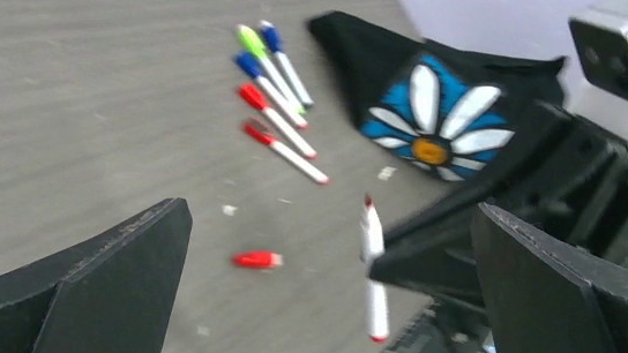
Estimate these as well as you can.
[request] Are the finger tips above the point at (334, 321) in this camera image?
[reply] Yep
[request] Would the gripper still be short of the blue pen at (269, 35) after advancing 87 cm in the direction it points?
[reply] Nope
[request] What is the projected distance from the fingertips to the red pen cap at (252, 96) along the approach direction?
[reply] About 29 cm
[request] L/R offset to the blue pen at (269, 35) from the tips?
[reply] Left by 7 cm
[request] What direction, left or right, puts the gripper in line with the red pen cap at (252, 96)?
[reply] Left
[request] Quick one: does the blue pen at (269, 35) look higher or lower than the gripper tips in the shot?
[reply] Higher
